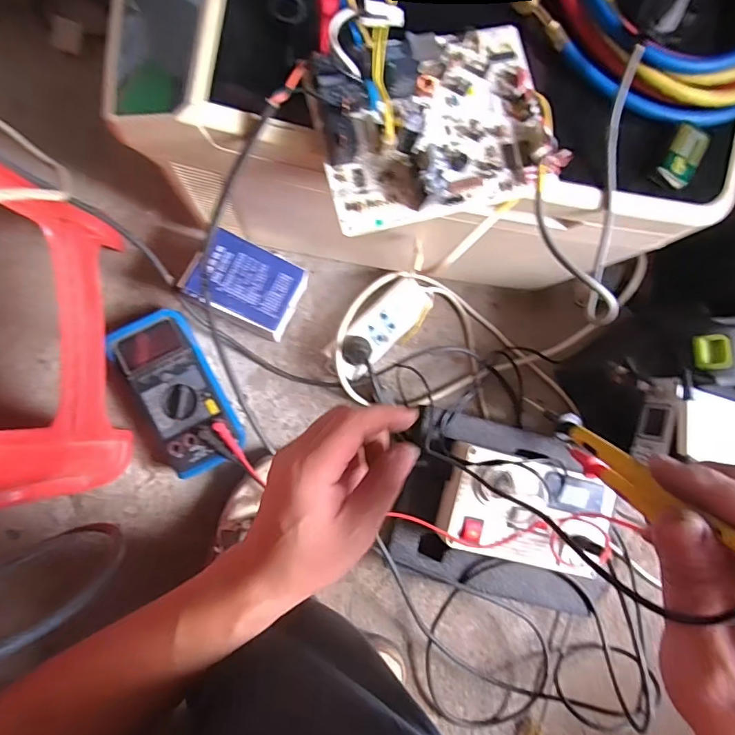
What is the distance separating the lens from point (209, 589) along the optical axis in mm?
272

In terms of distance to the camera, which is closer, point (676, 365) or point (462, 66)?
point (462, 66)

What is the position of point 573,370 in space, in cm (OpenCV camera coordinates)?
(28.5, 0.4, 64.3)

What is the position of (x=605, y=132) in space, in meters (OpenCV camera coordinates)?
(0.176, -0.175, 0.345)

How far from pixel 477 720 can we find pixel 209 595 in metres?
0.54

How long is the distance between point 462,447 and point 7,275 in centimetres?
59.6

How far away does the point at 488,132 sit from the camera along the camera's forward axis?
34.1 centimetres

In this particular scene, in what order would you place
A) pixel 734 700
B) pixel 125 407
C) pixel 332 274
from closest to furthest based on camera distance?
pixel 734 700, pixel 125 407, pixel 332 274

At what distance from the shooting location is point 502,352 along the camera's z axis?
2.084 ft

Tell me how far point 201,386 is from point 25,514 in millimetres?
253

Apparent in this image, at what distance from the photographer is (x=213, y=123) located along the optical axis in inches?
12.67

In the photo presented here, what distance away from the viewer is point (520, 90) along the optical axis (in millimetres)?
342

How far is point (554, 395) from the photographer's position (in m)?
0.65

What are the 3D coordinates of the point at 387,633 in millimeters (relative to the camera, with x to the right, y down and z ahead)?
(26, 348, 607)

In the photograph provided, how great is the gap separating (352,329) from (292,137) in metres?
0.29

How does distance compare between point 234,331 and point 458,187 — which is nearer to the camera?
point 458,187

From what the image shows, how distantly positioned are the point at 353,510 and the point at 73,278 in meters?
0.37

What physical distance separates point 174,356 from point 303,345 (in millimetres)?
159

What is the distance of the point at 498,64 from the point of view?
1.126ft

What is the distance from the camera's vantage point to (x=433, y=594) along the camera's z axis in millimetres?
624

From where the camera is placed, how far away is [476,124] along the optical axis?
13.38 inches

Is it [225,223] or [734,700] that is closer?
[734,700]

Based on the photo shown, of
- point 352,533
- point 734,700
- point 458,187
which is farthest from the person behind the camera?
point 458,187
